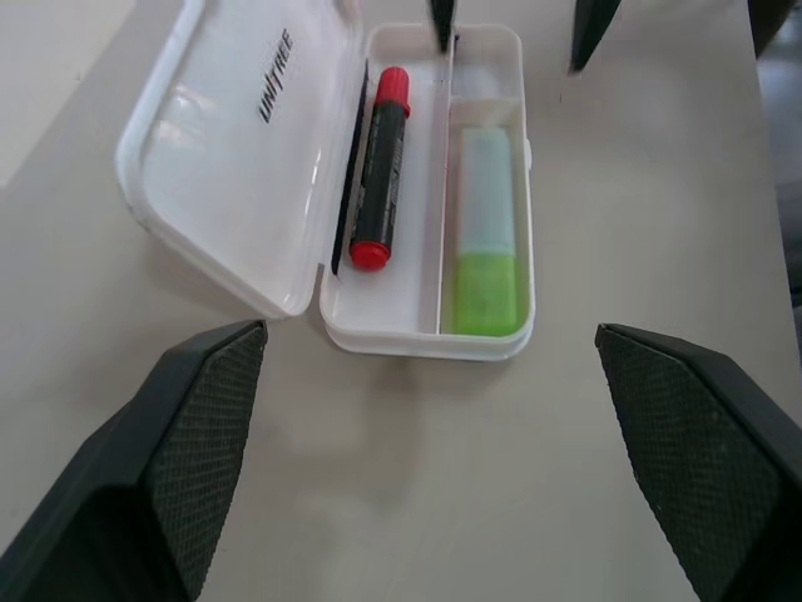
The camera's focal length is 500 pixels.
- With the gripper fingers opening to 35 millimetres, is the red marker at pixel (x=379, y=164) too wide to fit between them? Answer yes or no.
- No.
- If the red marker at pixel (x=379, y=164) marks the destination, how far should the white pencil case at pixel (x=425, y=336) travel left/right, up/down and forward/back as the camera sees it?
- 20 millimetres to the left; 79 millimetres up; 35 millimetres forward.
